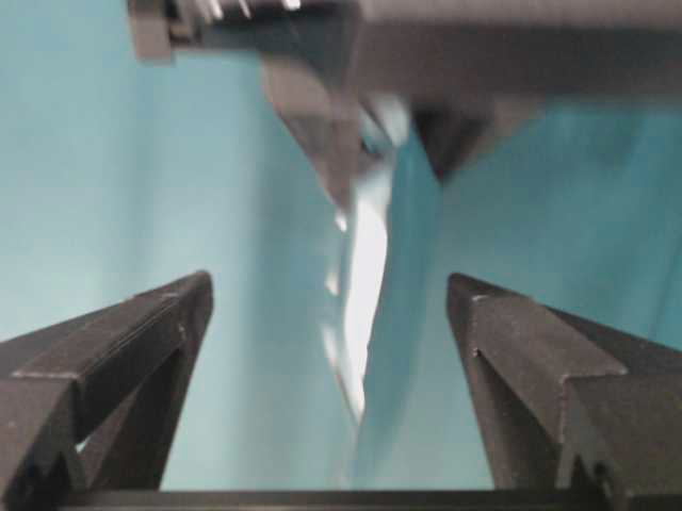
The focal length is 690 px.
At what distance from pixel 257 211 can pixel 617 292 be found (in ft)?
0.548

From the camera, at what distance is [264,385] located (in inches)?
13.55

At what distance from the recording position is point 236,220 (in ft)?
1.002

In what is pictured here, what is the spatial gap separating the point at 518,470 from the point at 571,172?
197mm

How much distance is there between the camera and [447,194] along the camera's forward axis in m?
0.297

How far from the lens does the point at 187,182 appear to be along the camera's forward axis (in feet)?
0.980

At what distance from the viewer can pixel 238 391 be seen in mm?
346

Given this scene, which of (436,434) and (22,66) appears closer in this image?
(22,66)

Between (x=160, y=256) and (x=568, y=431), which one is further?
(x=160, y=256)

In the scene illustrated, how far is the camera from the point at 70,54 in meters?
0.277

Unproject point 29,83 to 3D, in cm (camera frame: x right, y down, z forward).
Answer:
(-12.6, -7.4, 28.2)

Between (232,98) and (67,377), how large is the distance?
211 mm

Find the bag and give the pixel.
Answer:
(362, 267)

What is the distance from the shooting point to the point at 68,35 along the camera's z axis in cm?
27.4

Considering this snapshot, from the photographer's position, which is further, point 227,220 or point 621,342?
point 227,220

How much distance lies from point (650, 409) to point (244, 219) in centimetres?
23.9

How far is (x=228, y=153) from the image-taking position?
0.292 meters

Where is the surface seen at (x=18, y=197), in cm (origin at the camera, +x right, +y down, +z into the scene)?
(-14.0, -3.0, 30.4)
